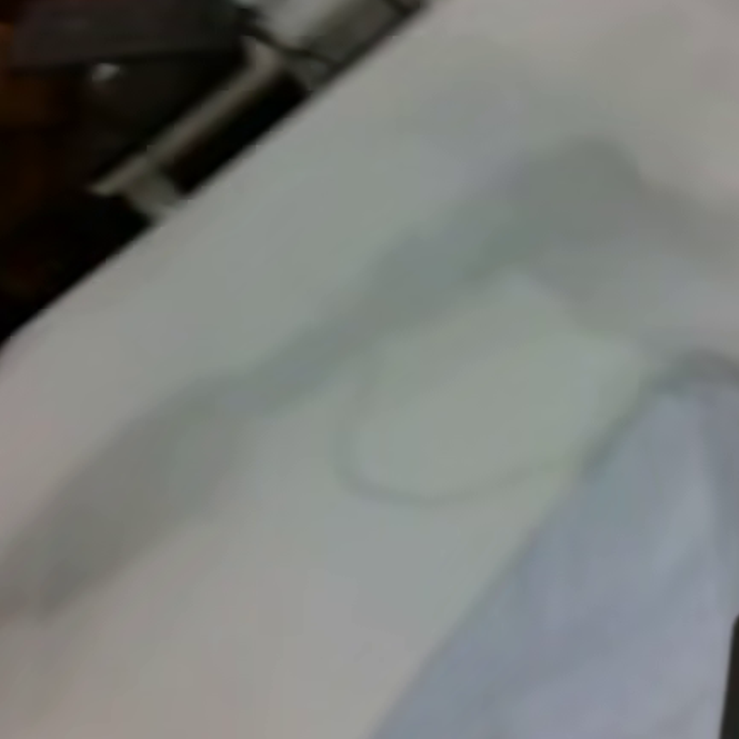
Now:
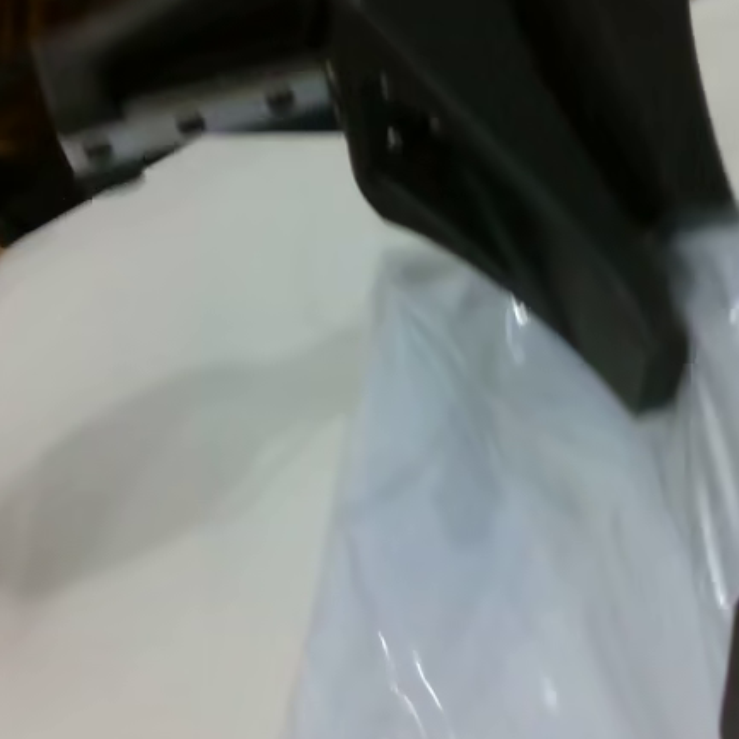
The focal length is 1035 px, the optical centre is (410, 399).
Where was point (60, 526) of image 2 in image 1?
[76, 550]
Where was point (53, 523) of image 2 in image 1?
[70, 549]
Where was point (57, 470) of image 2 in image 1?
[71, 504]
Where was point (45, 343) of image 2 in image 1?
[55, 403]
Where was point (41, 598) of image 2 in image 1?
[61, 615]
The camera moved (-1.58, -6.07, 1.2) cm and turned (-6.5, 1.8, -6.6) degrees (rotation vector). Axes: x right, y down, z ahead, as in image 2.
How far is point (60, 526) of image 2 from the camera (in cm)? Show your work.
Same point in image 1: (76, 550)
Lens distortion: small
With the camera's turn undone = (76, 550) rotated by (6.5, -1.8, 6.6) degrees = (34, 392)
Disparity in y = 392 - 526 = -134 px
Pixels from centre = 392 - 399 = -7 px
Depth = (focal length * move down - pixels from centre * move ahead) / disparity = (1035 * (-6.07) - (-7) * 1.2) / (-134) = (-6282.45 - (-8.4)) / (-134) = -6274.05 / (-134) = 46.8 cm
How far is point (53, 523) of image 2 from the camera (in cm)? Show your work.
Same point in image 1: (70, 549)
Lens distortion: small
With the camera's turn undone = (70, 549) rotated by (6.5, -1.8, 6.6) degrees = (28, 390)
Disparity in y = 390 - 523 = -133 px
Pixels from centre = 390 - 399 = -9 px
Depth = (focal length * move down - pixels from centre * move ahead) / disparity = (1035 * (-6.07) - (-9) * 1.2) / (-133) = (-6282.45 - (-10.8)) / (-133) = -6271.65 / (-133) = 47.2 cm
